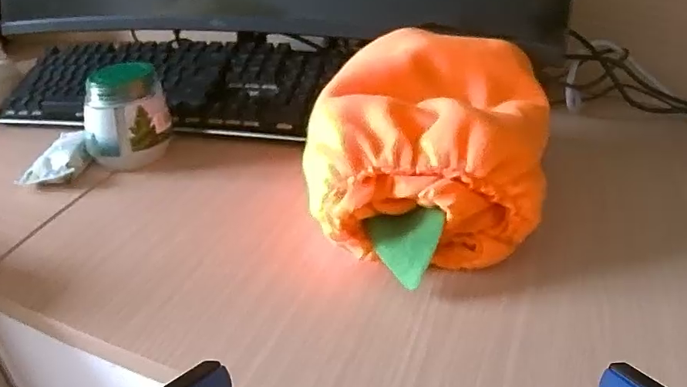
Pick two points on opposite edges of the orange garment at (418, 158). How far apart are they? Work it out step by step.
True span ~ 15.5 cm
Edge pixels: (305, 143), (544, 175)
Apparent span = sqrt((544 - 305)**2 + (175 - 143)**2) = 241 px
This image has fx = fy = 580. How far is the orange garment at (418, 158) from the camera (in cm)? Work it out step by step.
Depth = focal length * true span / apparent span = 580 * 15.5 / 241 = 37.3 cm
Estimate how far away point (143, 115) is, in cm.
43.8
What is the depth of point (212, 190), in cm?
43.6
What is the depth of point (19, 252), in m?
0.351
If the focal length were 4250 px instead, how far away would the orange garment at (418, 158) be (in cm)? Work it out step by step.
Depth = focal length * true span / apparent span = 4250 * 15.5 / 241 = 273.3 cm
